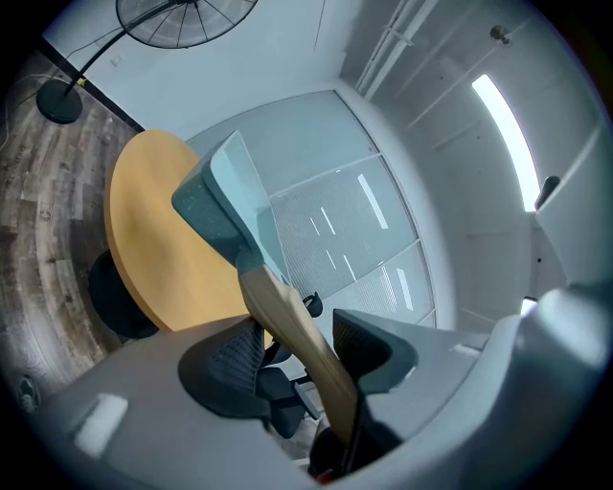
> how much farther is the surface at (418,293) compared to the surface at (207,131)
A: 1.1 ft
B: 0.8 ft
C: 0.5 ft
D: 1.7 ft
A: 1.1 ft
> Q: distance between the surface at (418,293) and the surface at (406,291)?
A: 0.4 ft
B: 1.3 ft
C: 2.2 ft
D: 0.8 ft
D: 0.8 ft
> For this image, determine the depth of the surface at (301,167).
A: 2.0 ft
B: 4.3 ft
B: 4.3 ft
